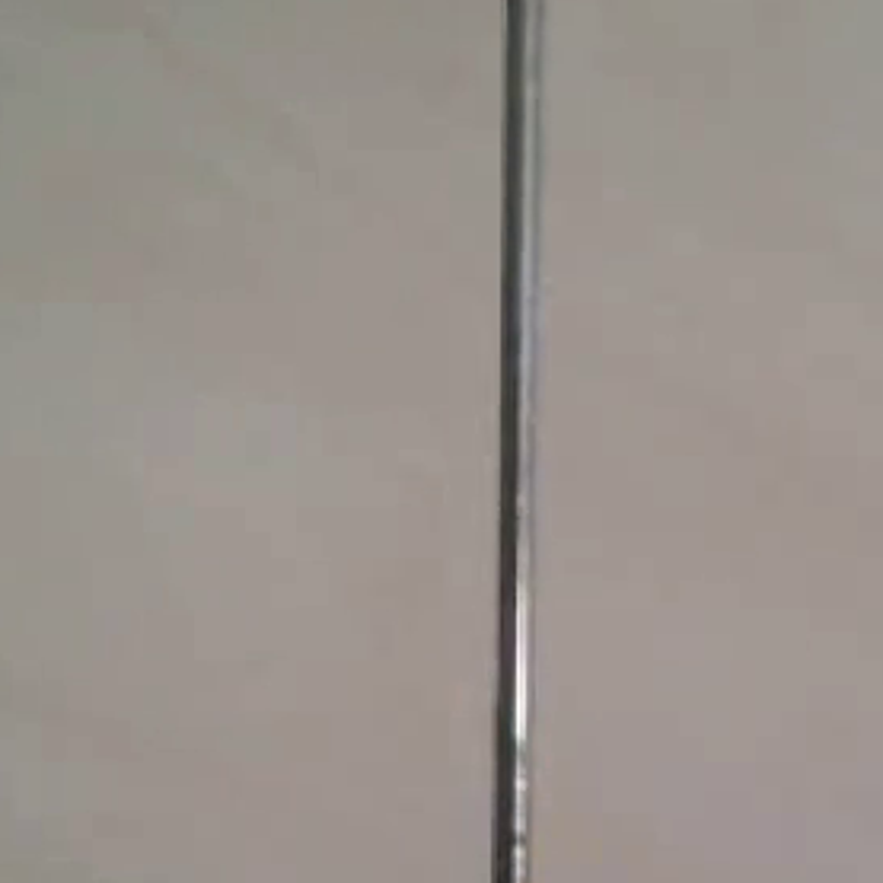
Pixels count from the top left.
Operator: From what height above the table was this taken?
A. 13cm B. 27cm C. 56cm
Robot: B
